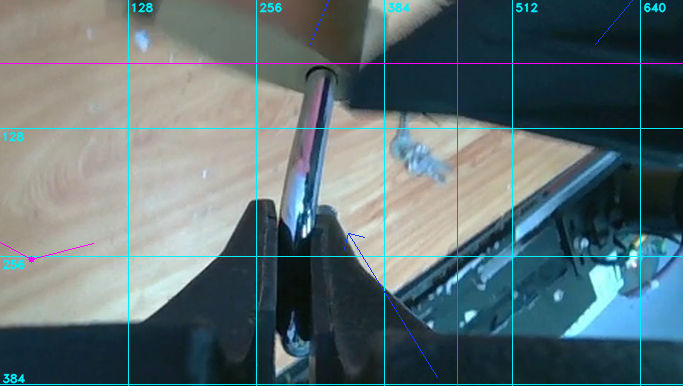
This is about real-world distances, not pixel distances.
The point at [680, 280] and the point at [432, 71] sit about 27 in from each other.
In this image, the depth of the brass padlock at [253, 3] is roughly 6 in.
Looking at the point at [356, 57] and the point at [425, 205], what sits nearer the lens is the point at [356, 57].
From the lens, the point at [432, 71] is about 5 in away.
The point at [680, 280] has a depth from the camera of 28 in.
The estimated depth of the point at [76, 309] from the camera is 13 in.
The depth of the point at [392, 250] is 18 in.
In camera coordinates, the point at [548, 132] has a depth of 6 in.
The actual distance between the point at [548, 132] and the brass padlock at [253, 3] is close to 3 in.
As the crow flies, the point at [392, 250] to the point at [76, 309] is 9 in.
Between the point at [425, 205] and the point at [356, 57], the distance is 13 in.
